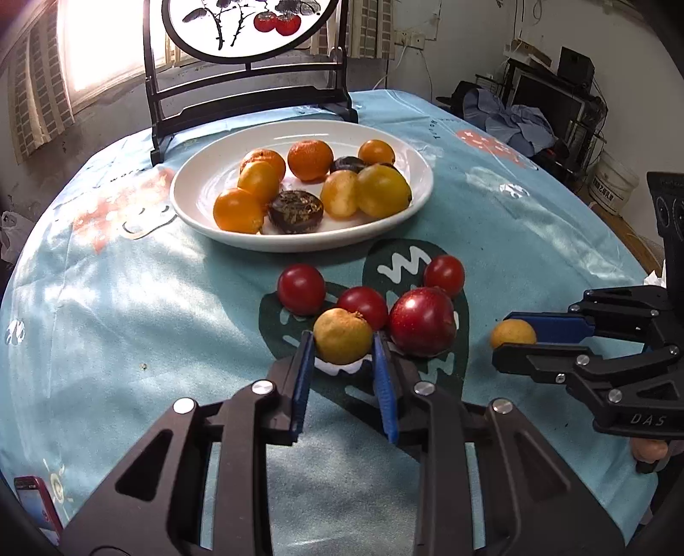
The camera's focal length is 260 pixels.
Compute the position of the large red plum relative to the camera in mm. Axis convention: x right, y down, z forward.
[41, 25, 128]

